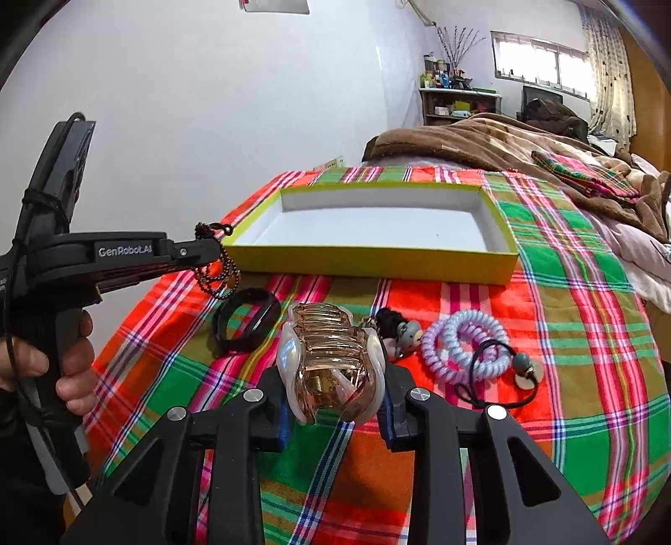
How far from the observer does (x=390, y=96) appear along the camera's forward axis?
1.447 metres

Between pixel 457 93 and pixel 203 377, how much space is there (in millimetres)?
2504

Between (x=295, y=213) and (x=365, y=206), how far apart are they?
3.83 inches

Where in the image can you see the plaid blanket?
(587, 294)

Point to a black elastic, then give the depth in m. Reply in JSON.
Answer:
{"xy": [495, 377], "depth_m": 0.132}

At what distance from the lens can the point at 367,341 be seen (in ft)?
0.301

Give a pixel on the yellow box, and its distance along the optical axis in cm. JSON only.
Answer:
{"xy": [378, 260], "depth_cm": 20.8}

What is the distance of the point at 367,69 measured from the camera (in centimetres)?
119.5

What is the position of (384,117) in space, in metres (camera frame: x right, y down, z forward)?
(0.343, -1.125, 1.479)

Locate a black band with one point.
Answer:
[248, 325]

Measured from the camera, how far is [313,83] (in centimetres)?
97.3

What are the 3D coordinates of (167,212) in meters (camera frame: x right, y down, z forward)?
(-0.574, -0.238, 0.731)

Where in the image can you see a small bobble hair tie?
[403, 333]

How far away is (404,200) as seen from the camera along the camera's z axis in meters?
0.310

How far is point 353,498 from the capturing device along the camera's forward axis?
3.78 inches

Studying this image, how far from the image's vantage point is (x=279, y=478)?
10.8 centimetres

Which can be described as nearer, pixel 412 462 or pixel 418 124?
pixel 412 462

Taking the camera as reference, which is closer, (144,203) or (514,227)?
(514,227)

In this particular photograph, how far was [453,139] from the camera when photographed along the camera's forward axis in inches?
20.65

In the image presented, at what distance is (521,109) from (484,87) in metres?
0.408

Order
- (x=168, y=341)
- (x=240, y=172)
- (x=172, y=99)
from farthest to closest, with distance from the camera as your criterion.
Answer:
(x=240, y=172), (x=172, y=99), (x=168, y=341)

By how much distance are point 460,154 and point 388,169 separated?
0.195 meters
